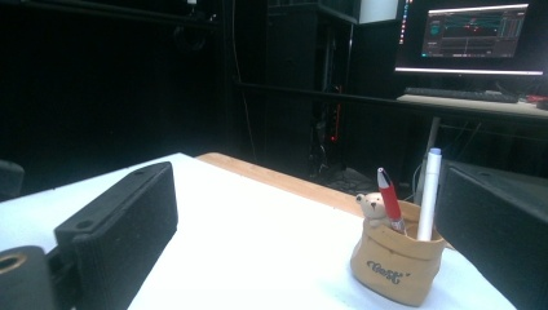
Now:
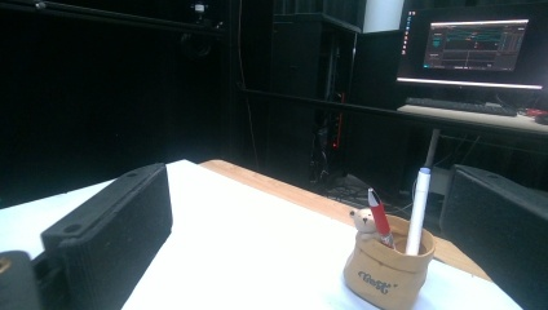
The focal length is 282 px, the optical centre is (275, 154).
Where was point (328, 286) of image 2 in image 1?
[335, 277]
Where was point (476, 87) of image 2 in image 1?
[475, 74]
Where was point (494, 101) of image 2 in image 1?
[494, 88]
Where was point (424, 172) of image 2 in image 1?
[435, 153]
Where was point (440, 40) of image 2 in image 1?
[438, 28]
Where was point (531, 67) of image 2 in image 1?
[532, 53]
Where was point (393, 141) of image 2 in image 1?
[392, 132]
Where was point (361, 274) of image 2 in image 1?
[370, 264]
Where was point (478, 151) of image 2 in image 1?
[478, 141]
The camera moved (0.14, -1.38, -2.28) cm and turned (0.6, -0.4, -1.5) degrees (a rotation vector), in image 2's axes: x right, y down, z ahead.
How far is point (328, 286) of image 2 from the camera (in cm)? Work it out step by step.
Same point in image 1: (335, 277)
Lens distortion: small
Without the rotation = (335, 277) rotated by (-0.6, 0.4, 1.5) degrees = (334, 282)
Shift in x = 334 − 328 = 6 px, too small to triangulate
Estimated depth ≈ 31.9 cm
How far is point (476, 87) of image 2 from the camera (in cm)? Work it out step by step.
Same point in image 1: (475, 74)
Lens distortion: small
Without the rotation = (475, 74) rotated by (-0.6, 0.4, 1.5) degrees = (479, 82)
Shift in y = 82 − 87 = -5 px, too small to triangulate
Estimated depth ≈ 131.9 cm
